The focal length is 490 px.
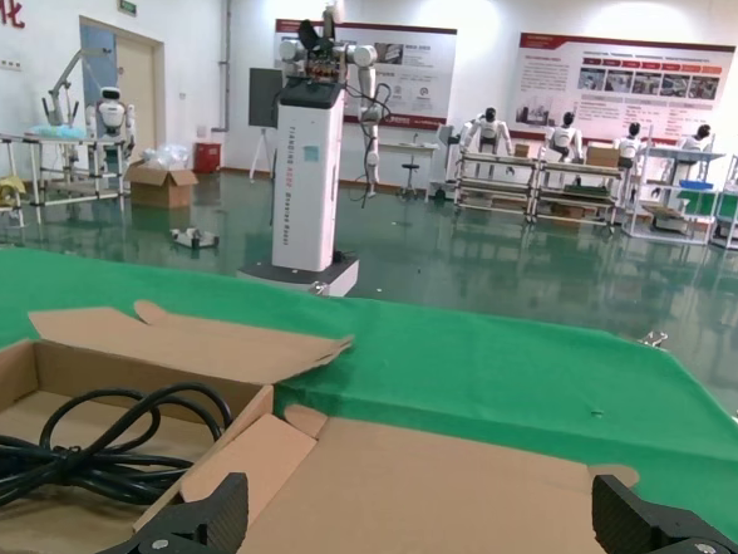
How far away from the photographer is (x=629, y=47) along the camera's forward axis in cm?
594.8

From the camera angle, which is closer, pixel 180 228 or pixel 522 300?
pixel 522 300

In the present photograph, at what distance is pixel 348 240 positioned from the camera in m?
4.558

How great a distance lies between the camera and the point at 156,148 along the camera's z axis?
5.888 m

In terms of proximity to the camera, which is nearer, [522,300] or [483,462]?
[483,462]

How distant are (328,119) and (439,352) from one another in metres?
2.012

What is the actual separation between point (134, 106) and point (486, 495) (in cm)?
684.7

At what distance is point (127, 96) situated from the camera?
6.011 metres

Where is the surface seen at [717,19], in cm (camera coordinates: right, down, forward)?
(415.0, -306.8, 570.6)

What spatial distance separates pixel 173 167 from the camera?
5463 mm

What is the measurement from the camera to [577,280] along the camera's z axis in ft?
12.842

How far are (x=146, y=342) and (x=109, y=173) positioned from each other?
546.8 centimetres

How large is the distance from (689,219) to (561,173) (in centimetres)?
152.2

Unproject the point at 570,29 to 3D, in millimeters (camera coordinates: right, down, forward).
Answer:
(2518, -3090, 6050)

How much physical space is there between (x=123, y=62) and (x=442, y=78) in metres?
3.912

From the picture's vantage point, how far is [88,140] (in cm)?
487.4

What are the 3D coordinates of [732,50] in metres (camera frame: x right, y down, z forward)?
(4.347, -2.705, 5.720)

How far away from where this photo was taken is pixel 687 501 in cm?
40.4

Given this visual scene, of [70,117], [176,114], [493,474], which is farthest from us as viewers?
[176,114]

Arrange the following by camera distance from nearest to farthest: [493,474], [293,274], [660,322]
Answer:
[493,474], [293,274], [660,322]

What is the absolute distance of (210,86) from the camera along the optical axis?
6.930 metres

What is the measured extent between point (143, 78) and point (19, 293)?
6.394 m

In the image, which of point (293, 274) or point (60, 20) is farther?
point (60, 20)
